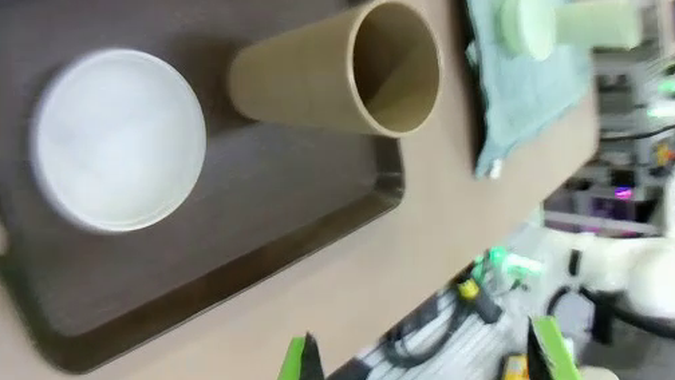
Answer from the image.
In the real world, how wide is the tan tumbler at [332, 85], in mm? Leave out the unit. 81
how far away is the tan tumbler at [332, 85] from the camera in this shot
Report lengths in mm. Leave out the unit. 290
